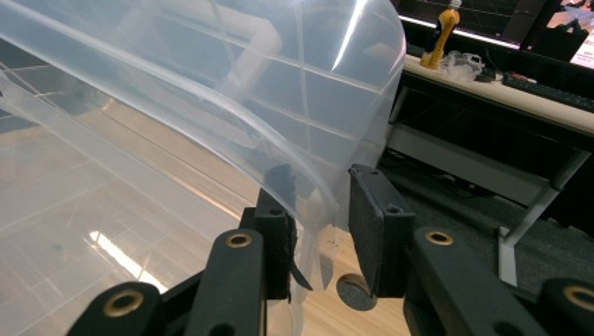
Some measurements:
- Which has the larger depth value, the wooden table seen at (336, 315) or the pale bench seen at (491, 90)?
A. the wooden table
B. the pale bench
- B. the pale bench
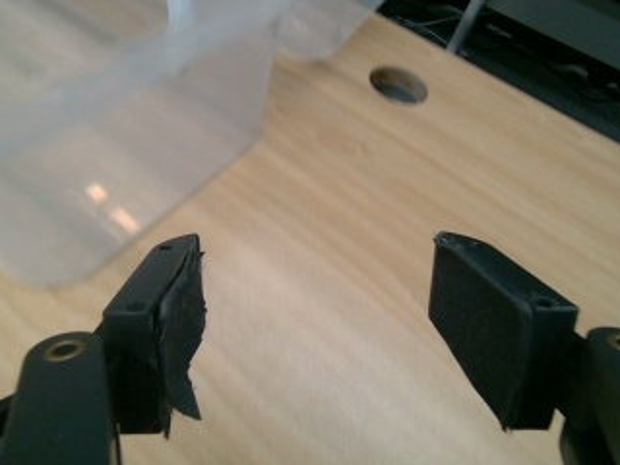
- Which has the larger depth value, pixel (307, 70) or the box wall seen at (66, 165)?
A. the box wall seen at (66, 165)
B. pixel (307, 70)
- B. pixel (307, 70)
